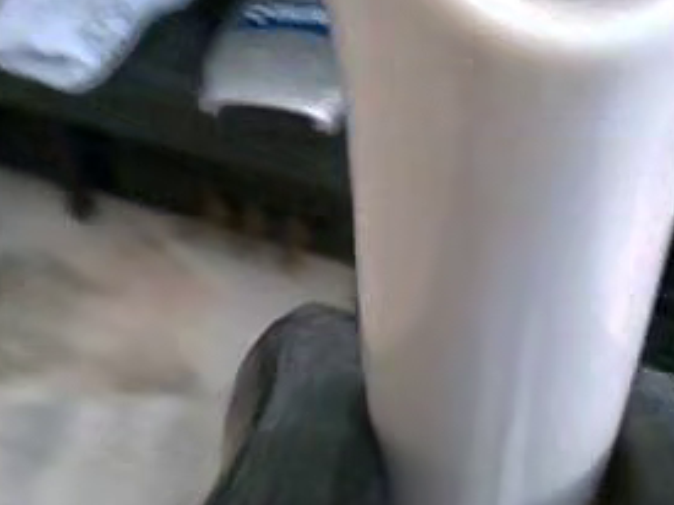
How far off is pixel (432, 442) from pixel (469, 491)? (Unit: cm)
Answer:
0.5
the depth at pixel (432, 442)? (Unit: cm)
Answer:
7.6
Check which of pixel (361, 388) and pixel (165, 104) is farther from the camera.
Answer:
pixel (165, 104)
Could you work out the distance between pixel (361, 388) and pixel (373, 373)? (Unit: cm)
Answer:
0.5
